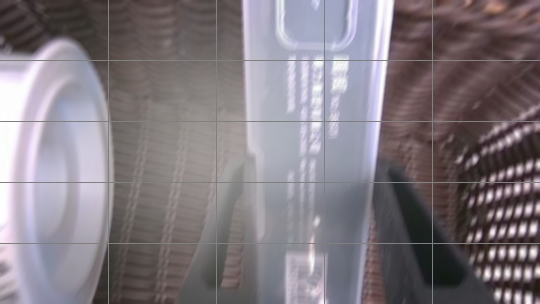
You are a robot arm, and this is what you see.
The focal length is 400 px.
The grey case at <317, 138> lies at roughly 13 centimetres from the camera.
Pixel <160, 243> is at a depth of 21 centimetres.
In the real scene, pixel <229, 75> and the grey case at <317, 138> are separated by 8 centimetres, point to point.
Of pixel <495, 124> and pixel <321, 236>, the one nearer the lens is pixel <321, 236>.
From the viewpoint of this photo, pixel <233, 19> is 16 centimetres away.
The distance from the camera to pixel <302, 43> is 12 centimetres.
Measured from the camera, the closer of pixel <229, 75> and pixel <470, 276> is pixel <470, 276>.
